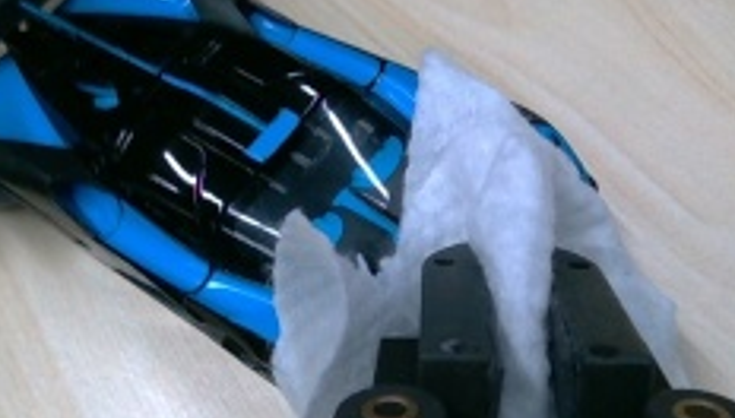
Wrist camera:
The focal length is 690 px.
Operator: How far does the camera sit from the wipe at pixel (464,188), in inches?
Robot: 3.7 inches
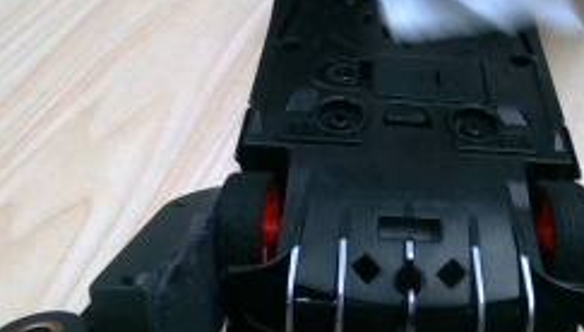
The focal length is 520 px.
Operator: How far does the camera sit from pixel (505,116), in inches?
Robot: 3.6 inches
